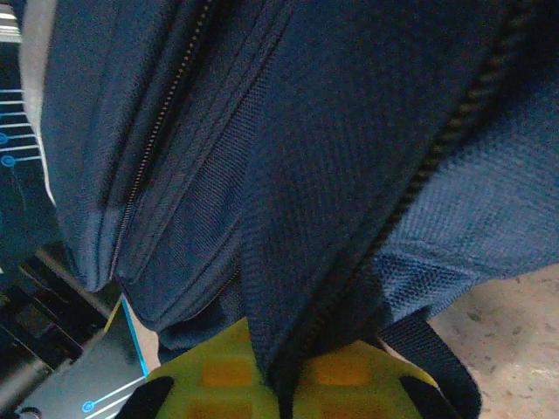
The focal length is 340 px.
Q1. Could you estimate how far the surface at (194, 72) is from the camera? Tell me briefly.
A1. The camera is 3.5 in from the surface at (194, 72).

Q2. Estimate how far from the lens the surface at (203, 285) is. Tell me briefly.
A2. I'd estimate 4.5 in.

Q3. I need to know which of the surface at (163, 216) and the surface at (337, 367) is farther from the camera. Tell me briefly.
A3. The surface at (163, 216), it's more distant.

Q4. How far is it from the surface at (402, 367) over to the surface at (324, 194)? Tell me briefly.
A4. Roughly 1.5 in.

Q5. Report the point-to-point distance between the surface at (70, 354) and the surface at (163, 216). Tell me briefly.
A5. 5.7 in or so.

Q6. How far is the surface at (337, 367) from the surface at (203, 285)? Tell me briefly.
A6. roughly 2.4 in

